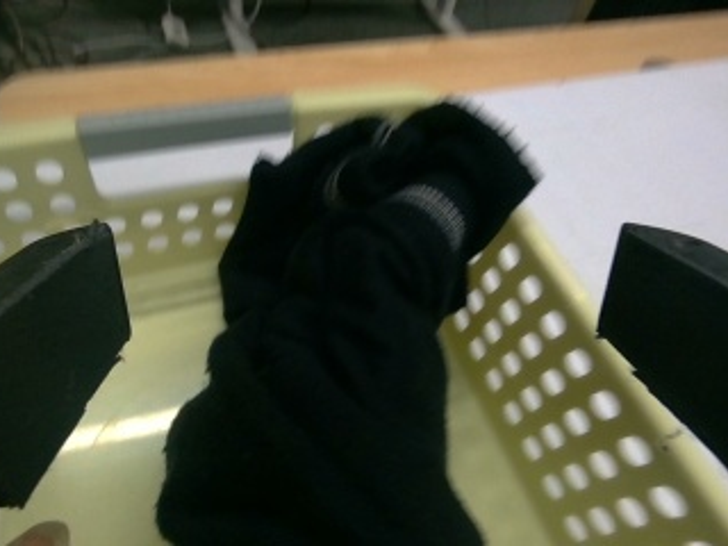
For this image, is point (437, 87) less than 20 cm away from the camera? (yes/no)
no
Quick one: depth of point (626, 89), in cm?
around 40.9 cm
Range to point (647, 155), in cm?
around 36.1 cm
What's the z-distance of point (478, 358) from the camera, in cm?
around 21.9 cm
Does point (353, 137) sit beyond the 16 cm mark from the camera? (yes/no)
yes
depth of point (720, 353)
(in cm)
around 7.1 cm
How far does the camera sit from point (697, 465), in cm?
around 13.8 cm
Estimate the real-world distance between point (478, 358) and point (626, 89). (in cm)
around 31.2 cm
